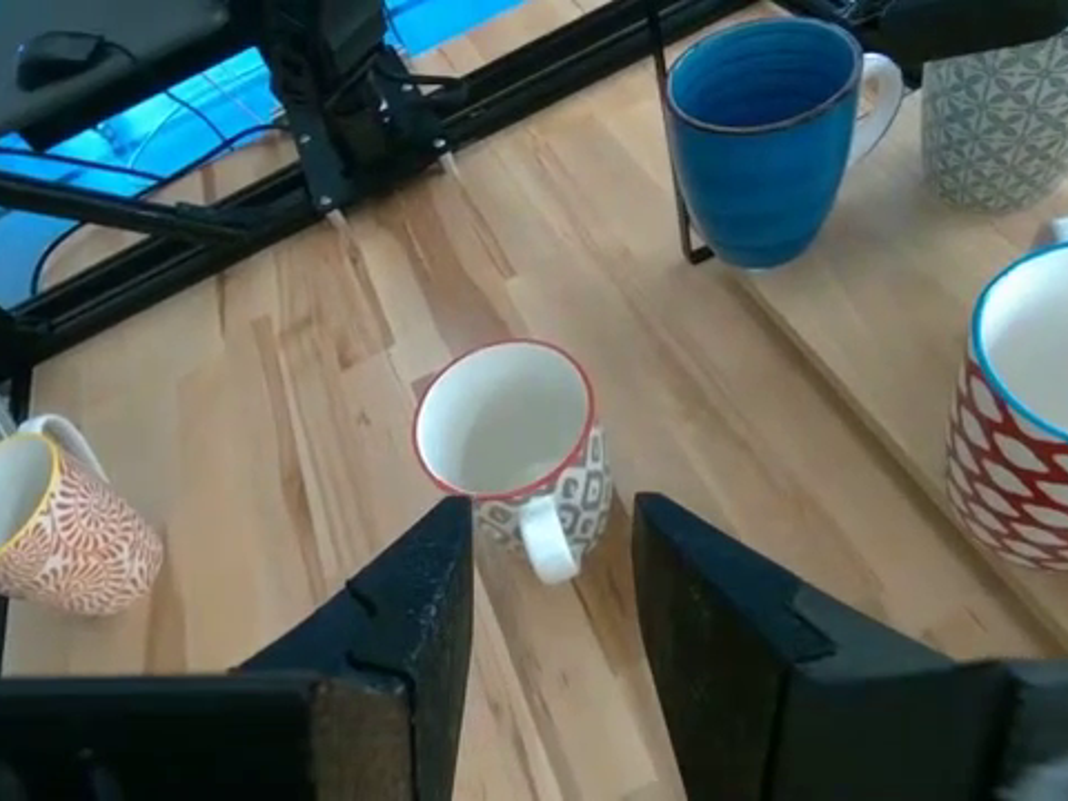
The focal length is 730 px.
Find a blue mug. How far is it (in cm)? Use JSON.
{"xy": [764, 81], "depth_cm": 36.8}
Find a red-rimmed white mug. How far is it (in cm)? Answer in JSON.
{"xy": [510, 446], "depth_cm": 37.1}
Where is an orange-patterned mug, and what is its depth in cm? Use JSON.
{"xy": [36, 532], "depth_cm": 38.2}
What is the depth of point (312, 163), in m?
0.617
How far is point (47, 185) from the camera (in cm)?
54.3
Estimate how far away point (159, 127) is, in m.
0.829
